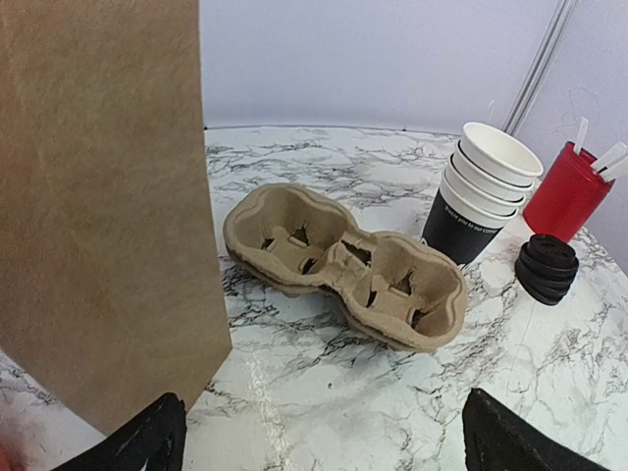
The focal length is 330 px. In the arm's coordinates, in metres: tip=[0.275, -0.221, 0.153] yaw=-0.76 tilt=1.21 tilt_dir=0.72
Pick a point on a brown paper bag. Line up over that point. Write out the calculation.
Brown paper bag: at (108, 141)
Going straight down, the gripper lands at: (277, 462)
Error right in the image ≈ -0.078 m
Error up in the image ≈ 0.056 m
Image right, in the arm's axes = (cos(yaw), sin(yaw)) = (cos(-0.76), sin(-0.76)) = (0.725, -0.689)
Image up, in the arm's axes = (-sin(yaw), cos(yaw)) = (0.689, 0.725)
Move = error right × image right + error up × image up = -0.078 × (0.725, -0.689) + 0.056 × (0.689, 0.725) = (-0.018, 0.094) m
Target = tip + move = (0.275, -0.221) + (-0.018, 0.094) = (0.257, -0.127) m
Length of the move = √((-0.018)² + 0.094²) = 0.096 m
Lined up before the move (within 0.02 m)? 0.096 ≥ 0.02, so no
